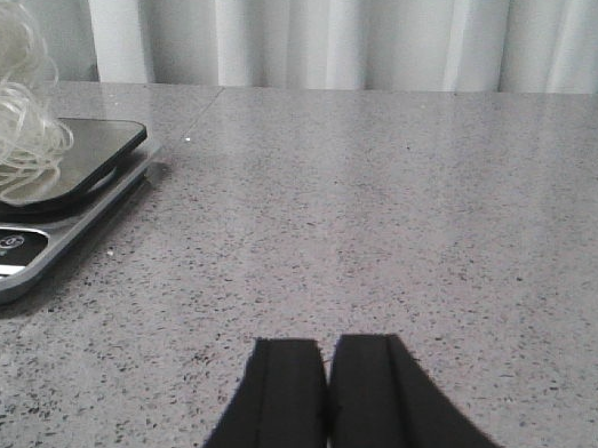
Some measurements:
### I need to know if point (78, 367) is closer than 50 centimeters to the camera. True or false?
True

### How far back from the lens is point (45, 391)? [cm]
Close to 22.9 centimeters.

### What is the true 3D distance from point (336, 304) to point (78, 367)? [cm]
Best guess: 12.1 centimeters.

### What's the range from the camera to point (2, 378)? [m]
Point (2, 378) sits about 0.235 meters away.

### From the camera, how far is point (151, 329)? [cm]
26.4 centimeters, roughly.

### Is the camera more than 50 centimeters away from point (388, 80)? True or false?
True

